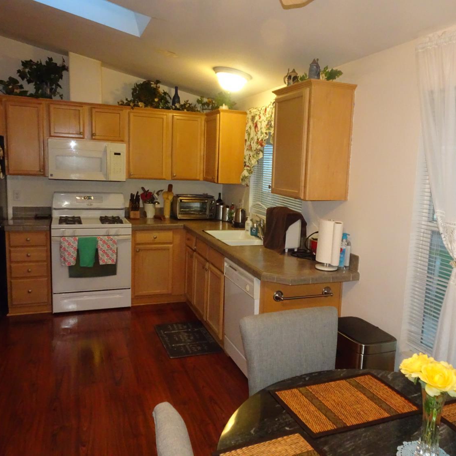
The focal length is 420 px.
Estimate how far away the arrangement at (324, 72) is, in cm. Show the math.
Endpoints: (299, 75), (342, 74)
True size: about 29.0 cm
Apparent size = sqrt((342 - 299)^2 + (75 - 74)^2) = 43 px
Depth = focal length * true size / apparent size = 420 * 29.0 / 43 = 283.3 cm
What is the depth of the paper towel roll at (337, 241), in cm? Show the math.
Endpoints: (340, 221), (336, 267)
True size: about 32.1 cm
Apparent size = sqrt((340 - 336)^2 + (267 - 221)^2) = 46 px
Depth = focal length * true size / apparent size = 420 * 32.1 / 46 = 293.1 cm
